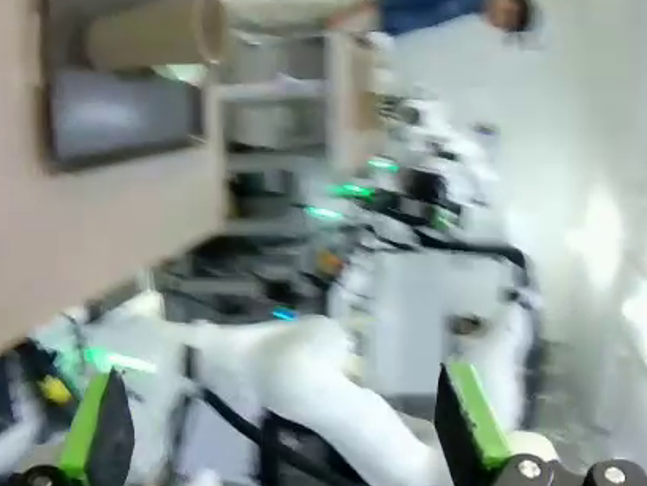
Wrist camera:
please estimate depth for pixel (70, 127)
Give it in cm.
61.3cm.

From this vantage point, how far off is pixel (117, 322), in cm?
95.5cm.

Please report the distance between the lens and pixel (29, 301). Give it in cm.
55.3cm.

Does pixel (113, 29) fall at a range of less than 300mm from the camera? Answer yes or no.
No.

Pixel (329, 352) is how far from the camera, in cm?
90.6cm.

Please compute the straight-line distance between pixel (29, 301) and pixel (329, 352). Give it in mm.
490mm.

